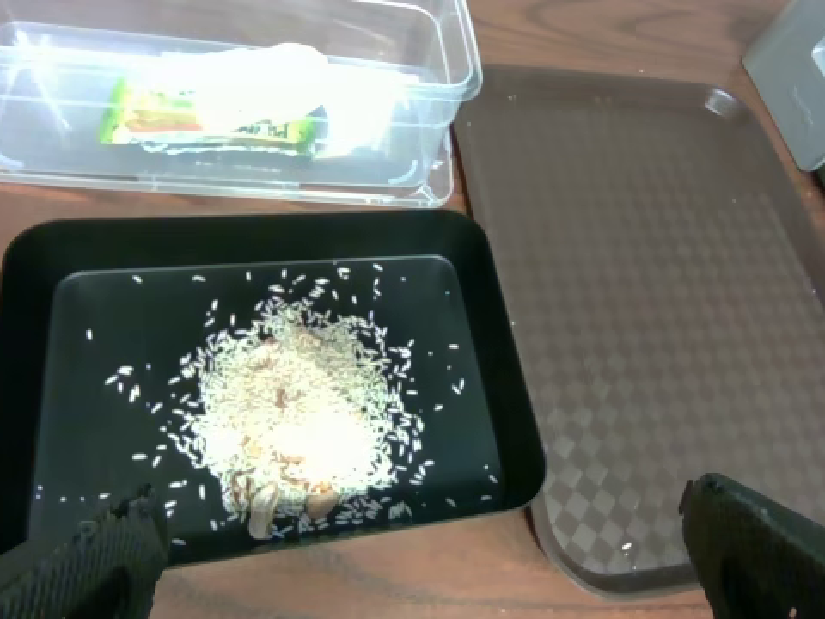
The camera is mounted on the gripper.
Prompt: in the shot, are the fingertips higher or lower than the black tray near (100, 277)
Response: In the shot, the fingertips appear lower than the black tray near (100, 277).

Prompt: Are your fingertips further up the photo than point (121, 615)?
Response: Yes.

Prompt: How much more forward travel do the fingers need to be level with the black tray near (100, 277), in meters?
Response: Looks like 0.235 meters.

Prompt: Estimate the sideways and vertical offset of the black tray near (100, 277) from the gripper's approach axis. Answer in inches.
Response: Go 7.5 inches left and 2.2 inches down.

